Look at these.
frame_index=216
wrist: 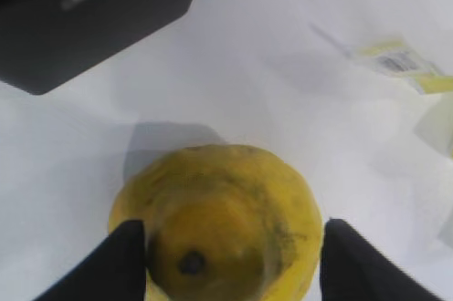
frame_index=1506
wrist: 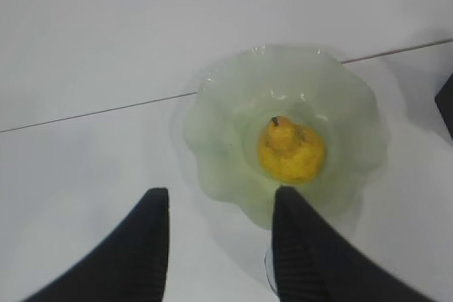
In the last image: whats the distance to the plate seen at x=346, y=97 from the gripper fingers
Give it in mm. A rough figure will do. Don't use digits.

Three hundred ninety-eight millimetres

